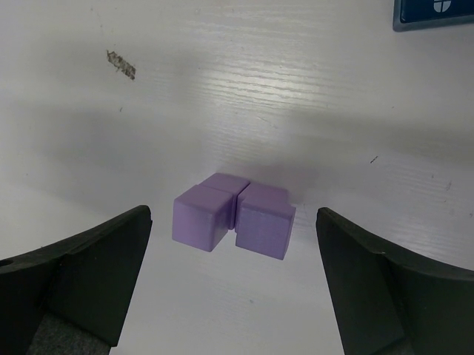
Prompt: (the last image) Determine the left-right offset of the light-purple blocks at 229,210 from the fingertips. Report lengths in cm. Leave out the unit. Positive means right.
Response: -0.3

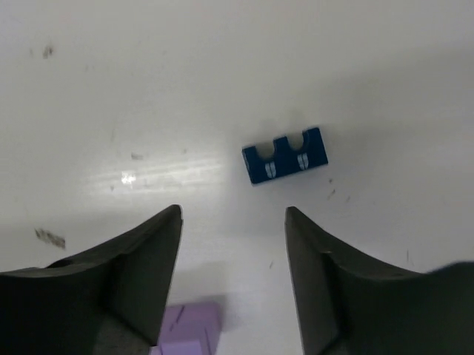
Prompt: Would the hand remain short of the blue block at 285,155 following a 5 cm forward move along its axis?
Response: yes

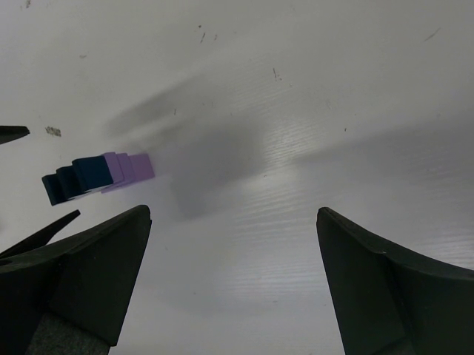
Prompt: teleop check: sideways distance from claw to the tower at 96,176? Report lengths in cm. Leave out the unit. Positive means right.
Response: -13.3

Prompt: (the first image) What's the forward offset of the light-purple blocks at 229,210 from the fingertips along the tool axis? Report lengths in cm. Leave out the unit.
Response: 2.5

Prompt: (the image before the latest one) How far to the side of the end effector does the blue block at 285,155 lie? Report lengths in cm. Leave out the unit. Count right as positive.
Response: 3.6

